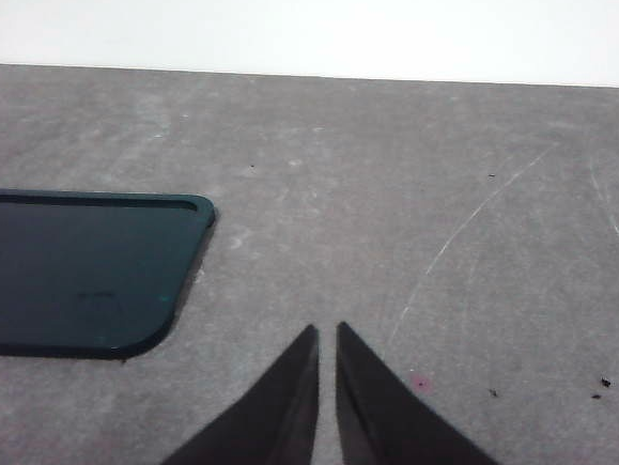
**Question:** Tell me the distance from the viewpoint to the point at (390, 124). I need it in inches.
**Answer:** 21.6

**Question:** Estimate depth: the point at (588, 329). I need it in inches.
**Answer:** 11.2

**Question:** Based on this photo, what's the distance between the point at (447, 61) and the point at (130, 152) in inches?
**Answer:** 17.3

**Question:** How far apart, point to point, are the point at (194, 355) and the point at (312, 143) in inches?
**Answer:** 11.4

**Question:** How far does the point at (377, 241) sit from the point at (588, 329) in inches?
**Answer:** 5.7

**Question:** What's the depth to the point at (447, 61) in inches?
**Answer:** 26.0

